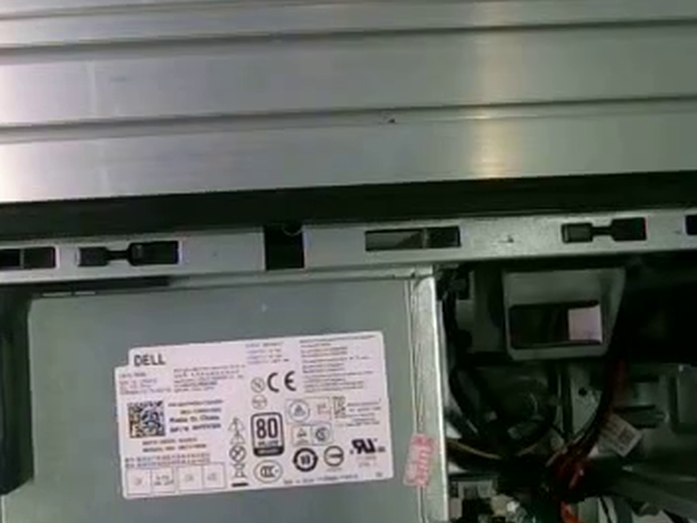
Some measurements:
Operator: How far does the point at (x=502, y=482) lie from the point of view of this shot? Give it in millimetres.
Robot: 363 millimetres
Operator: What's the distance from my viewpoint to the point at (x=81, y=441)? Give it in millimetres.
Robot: 208 millimetres
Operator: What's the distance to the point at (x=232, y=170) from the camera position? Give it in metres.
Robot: 0.381 metres
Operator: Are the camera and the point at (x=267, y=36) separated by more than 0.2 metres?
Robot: yes
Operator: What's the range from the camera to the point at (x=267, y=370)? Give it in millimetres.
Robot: 219 millimetres
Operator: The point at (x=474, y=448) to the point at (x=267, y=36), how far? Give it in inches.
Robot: 8.7 inches
